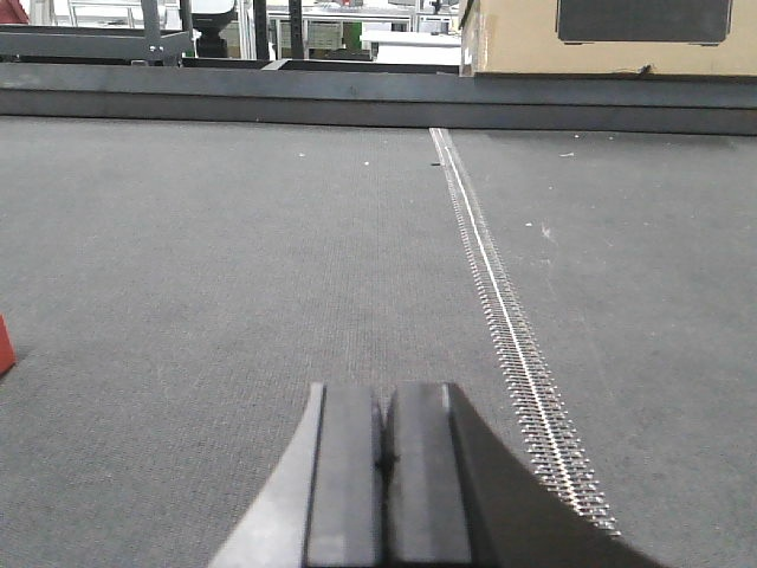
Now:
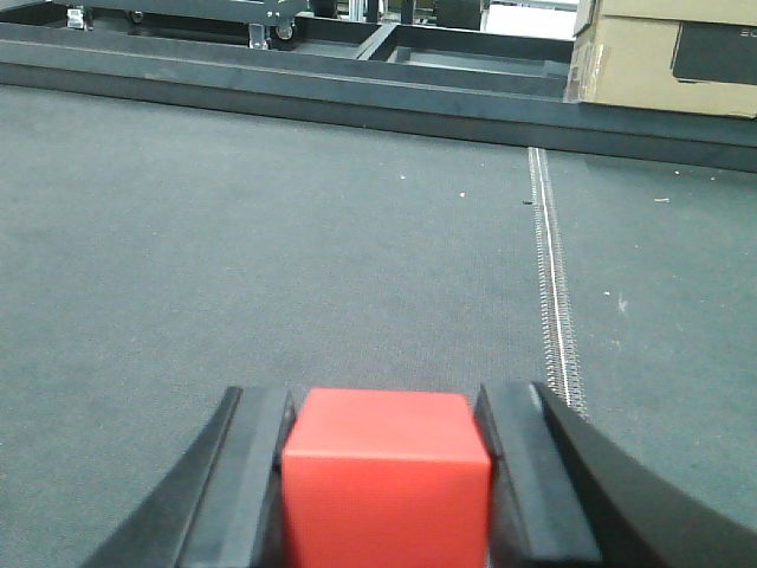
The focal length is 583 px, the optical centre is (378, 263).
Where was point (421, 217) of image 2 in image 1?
[324, 182]
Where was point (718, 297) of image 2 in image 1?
[640, 219]
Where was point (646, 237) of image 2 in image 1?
[558, 181]
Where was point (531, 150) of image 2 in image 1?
[433, 130]
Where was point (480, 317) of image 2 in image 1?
[398, 254]
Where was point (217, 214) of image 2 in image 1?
[84, 195]
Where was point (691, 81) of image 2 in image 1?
[576, 42]
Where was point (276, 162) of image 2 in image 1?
[157, 151]
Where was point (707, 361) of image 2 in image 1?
[644, 267]
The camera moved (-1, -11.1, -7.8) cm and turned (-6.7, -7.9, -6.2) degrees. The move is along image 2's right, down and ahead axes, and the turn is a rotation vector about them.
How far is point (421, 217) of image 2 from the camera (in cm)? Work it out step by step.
Same point in image 1: (324, 182)
Lens distortion: small
With the camera's turn undone = (324, 182) rotated by (6.7, 7.9, 6.2) degrees = (417, 110)
Parallax in y = 110 − 217 = -107 px
Pixels from centre = 110 − 263 = -153 px
Depth = (focal length × move down − pixels from centre × move ahead) ÷ parallax = (583 × (-11.1) − (-153) × (-7.8)) ÷ (-107) = (-6471.3 − 1193.4) ÷ (-107) = -7664.7 ÷ (-107) = 71.6 cm
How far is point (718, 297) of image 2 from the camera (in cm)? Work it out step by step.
Same point in image 1: (640, 219)
Lens distortion: small
With the camera's turn undone = (640, 219) rotated by (6.7, 7.9, 6.2) degrees = (756, 179)
Parallax in y = 179 − 297 = -118 px
Pixels from centre = 179 − 263 = -84 px
Depth = (focal length × move down − pixels from centre × move ahead) ÷ parallax = (583 × (-11.1) − (-84) × (-7.8)) ÷ (-118) = (-6471.3 − 655.2) ÷ (-118) = -7126.5 ÷ (-118) = 60.4 cm
